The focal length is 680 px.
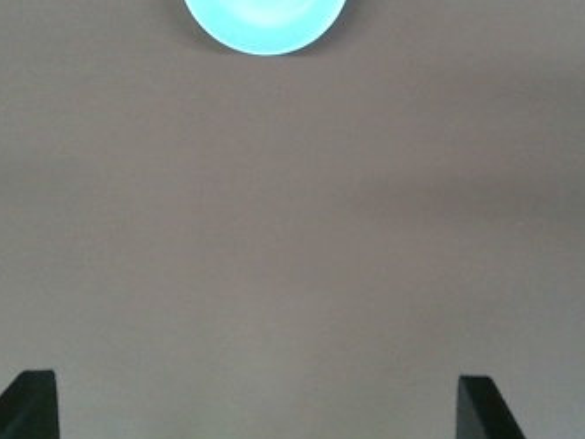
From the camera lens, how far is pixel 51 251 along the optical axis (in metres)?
0.597

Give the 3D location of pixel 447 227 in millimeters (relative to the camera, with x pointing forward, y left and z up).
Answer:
(583, -132, -6)

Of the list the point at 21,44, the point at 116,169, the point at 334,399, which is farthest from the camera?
the point at 334,399

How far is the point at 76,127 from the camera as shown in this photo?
21.55 inches

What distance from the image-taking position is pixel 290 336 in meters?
0.633

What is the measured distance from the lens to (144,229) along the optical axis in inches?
23.10

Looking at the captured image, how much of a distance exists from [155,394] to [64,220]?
19.2 cm

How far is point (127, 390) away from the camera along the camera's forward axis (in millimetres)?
661

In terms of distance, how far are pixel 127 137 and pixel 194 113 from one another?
0.193ft

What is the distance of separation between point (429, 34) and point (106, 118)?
265mm

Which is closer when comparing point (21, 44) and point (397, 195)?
point (21, 44)

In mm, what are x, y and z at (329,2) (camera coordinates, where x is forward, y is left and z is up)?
(476, -26, 156)

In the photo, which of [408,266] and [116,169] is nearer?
[116,169]

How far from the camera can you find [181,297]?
616 millimetres

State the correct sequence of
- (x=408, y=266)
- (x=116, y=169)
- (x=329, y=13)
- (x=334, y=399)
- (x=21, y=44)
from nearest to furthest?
(x=329, y=13) → (x=21, y=44) → (x=116, y=169) → (x=408, y=266) → (x=334, y=399)

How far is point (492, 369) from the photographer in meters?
0.648

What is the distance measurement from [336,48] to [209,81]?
103 millimetres

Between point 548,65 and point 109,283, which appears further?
point 109,283

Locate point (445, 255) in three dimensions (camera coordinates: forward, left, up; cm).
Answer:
(59.5, -13.3, -3.0)

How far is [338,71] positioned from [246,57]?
72 millimetres

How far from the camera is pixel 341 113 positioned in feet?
1.772

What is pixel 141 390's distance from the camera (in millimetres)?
661

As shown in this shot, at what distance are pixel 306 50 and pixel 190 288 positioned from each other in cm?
23.6
